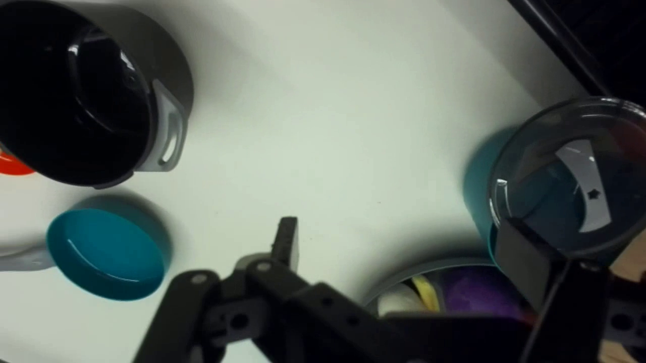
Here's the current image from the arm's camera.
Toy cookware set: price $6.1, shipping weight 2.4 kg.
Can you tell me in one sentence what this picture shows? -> A robot gripper hovers over a white surface with a dark pot, a small teal pan, a teal pot with a clear lid, and a container of colorful items.
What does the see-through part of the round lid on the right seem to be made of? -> Clear plastic or glass
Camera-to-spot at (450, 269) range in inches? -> Somewhere near 14 inches.
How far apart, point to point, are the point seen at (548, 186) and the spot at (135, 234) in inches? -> The distance is about 15 inches.
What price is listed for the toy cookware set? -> $6.1
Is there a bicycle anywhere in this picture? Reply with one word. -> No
